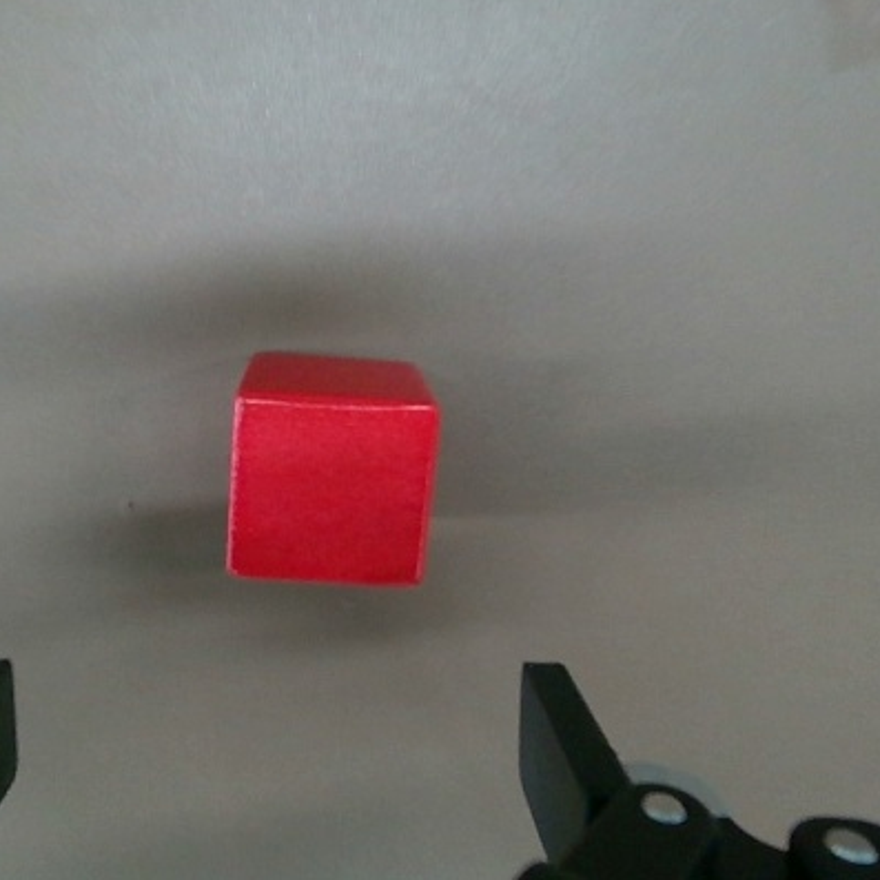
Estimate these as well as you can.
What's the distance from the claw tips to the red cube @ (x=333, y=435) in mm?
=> 65
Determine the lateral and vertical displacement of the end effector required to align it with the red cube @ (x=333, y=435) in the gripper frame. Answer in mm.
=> right by 13, up by 39
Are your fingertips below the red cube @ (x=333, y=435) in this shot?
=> yes
